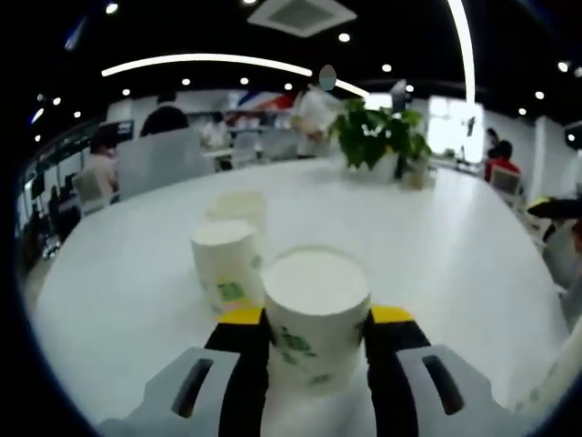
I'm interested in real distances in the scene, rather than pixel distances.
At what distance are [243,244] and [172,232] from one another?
0.279 meters

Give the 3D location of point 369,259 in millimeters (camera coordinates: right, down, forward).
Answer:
(77, 45, 241)

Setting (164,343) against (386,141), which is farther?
(386,141)

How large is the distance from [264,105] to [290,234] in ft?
18.296

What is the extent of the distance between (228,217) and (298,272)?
118mm

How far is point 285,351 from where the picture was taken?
0.080 meters

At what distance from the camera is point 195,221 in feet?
1.119

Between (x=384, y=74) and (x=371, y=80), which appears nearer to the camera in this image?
(x=384, y=74)

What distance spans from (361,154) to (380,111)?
0.174m

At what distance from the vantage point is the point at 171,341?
113 mm

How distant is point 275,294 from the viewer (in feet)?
0.256

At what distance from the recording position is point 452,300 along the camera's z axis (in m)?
0.159

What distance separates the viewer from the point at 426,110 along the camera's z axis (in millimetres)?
3873

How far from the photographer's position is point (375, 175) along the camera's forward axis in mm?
662

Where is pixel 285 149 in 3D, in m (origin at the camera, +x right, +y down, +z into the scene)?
(-0.374, -1.097, 2.713)

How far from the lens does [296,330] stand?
72mm
